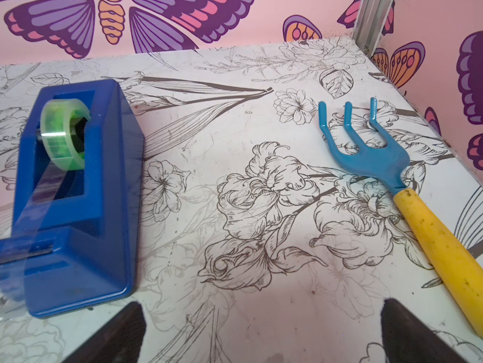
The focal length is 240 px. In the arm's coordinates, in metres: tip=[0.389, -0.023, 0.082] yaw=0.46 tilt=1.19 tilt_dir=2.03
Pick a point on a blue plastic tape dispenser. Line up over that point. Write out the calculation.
Blue plastic tape dispenser: pixel (65, 257)
Where the gripper would land: (262, 348)
Offset right in the image ≈ -0.098 m
Offset up in the image ≈ 0.025 m
Image right, in the arm's axes = (cos(yaw), sin(yaw)) = (cos(0.46), sin(0.46)) = (0.896, 0.444)
Image up, in the arm's axes = (-sin(yaw), cos(yaw)) = (-0.444, 0.896)
Move = offset right * image right + offset up * image up = -0.098 * (0.896, 0.444) + 0.025 * (-0.444, 0.896) = (-0.099, -0.021) m
Goal = tip + move = (0.389, -0.023) + (-0.099, -0.021) = (0.290, -0.044) m
Distance to move = sqrt((-0.099)^2 + (-0.021)^2) = 0.101 m
Lined up before moving (within 0.02 m)? 0.101 >= 0.02, so no
